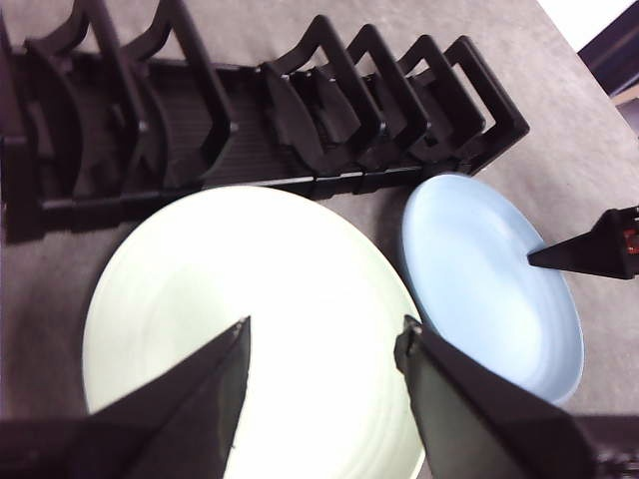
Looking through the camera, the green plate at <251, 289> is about 278 mm away.
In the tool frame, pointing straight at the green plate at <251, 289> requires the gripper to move down.
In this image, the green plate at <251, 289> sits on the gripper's left.
